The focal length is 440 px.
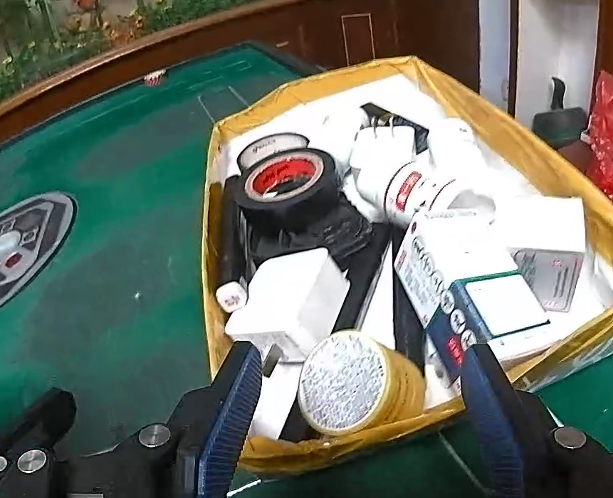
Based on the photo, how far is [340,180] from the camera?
0.276 metres

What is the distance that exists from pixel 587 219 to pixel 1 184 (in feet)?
2.158

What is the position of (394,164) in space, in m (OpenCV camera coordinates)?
(0.046, -0.045, 0.227)

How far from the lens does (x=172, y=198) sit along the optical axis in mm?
364

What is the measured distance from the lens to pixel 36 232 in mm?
374

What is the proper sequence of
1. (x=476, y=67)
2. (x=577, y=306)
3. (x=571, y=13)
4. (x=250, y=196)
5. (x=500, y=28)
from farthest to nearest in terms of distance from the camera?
(x=476, y=67)
(x=500, y=28)
(x=571, y=13)
(x=250, y=196)
(x=577, y=306)

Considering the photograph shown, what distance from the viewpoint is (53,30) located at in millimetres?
1137

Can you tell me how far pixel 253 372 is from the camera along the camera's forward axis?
0.117 metres

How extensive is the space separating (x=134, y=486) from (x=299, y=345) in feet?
0.399

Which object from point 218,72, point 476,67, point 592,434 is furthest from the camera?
point 476,67

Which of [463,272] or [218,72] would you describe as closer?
[463,272]

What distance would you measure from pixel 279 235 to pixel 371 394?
116 millimetres

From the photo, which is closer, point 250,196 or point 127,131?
point 250,196

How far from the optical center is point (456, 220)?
7.22 inches

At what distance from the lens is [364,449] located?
14.7 centimetres

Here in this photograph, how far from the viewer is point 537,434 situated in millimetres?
74

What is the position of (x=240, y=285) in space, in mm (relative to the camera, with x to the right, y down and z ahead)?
(-32, 18, 210)

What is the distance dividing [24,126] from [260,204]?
1351mm

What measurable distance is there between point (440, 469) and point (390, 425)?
4.4 cm

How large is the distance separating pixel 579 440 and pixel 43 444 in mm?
157

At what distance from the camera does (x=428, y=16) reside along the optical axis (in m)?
1.367

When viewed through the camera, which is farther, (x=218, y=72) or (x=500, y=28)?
(x=500, y=28)

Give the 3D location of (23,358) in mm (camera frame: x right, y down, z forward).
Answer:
(-197, 74, 250)
